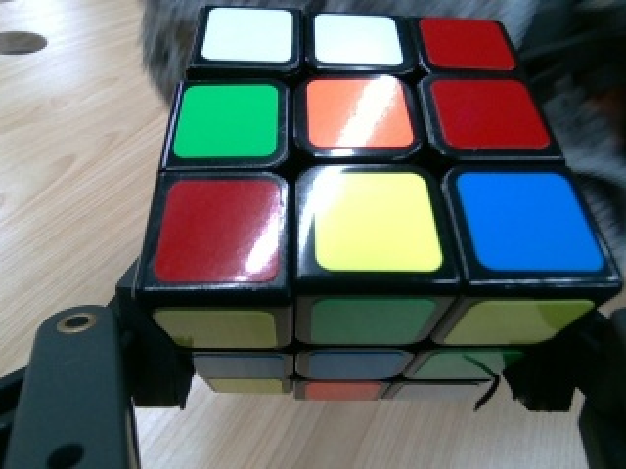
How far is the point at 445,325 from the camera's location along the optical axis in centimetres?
7.0

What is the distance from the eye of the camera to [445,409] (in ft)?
0.636

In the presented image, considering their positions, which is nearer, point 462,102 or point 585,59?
point 462,102

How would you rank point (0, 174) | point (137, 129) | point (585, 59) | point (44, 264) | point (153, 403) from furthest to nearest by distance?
point (137, 129) > point (0, 174) > point (44, 264) > point (585, 59) > point (153, 403)

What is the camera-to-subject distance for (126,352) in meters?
0.072

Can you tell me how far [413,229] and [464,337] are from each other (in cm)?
2.4

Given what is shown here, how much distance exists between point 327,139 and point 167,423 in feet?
0.474

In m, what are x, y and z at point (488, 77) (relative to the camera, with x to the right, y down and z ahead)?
(0.032, -0.029, 0.079)

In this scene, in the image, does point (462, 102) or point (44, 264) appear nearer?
point (462, 102)

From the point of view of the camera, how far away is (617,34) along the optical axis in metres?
0.100

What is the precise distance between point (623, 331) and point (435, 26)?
0.208ft

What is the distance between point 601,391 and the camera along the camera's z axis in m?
0.071

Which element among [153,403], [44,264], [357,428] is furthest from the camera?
[44,264]

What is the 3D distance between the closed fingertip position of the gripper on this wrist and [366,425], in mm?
108

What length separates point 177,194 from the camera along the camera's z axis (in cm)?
6.6

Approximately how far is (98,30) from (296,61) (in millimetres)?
416

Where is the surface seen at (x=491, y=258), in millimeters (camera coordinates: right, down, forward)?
(25, 3, 62)

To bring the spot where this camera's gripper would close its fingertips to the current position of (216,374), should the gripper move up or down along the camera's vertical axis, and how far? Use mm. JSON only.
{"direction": "down", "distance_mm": 27}

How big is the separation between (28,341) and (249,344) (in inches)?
6.12

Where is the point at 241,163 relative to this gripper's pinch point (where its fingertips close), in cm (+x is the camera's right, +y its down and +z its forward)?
(-1.6, -1.4, -4.3)

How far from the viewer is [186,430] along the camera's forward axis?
16.6 centimetres

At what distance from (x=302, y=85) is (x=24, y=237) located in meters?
0.206

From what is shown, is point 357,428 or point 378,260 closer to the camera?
point 378,260

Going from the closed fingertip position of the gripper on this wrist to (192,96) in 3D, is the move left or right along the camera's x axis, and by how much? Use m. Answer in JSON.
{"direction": "left", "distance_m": 0.026}

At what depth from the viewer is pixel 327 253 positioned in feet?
0.200

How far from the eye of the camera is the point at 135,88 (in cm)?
33.8

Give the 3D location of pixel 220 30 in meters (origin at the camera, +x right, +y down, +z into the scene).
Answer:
(-0.018, -0.040, 0.083)
